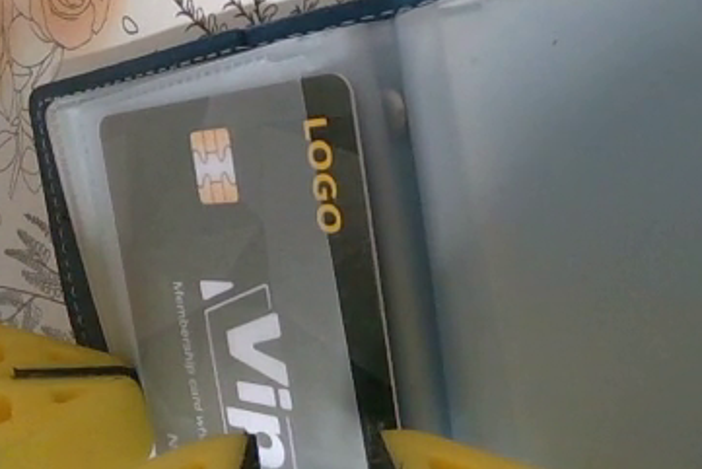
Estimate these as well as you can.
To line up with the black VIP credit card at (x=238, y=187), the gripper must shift left.
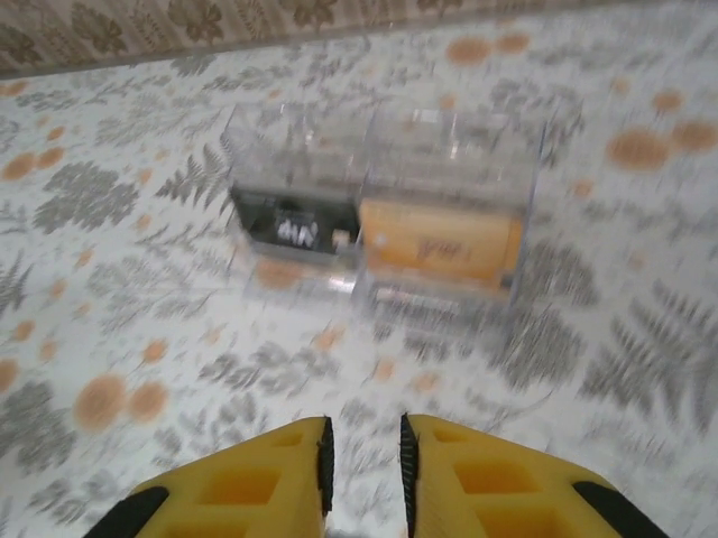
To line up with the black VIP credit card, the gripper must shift left.
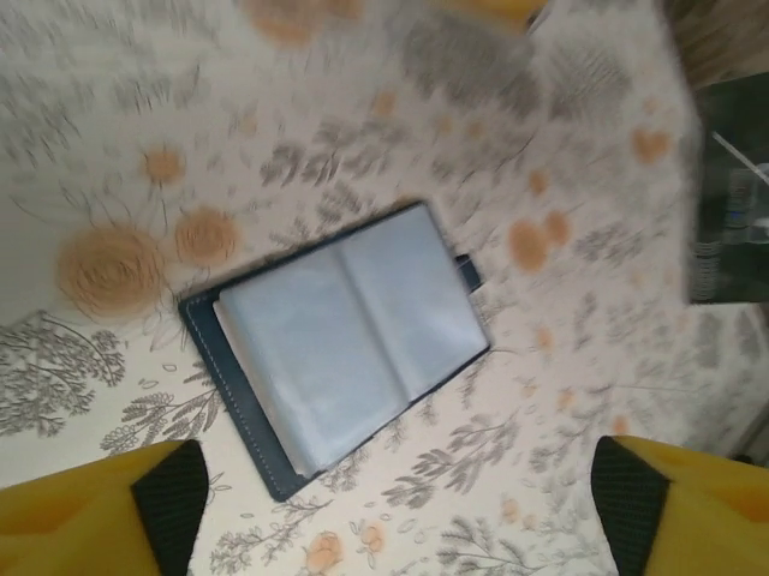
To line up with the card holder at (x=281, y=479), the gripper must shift left.
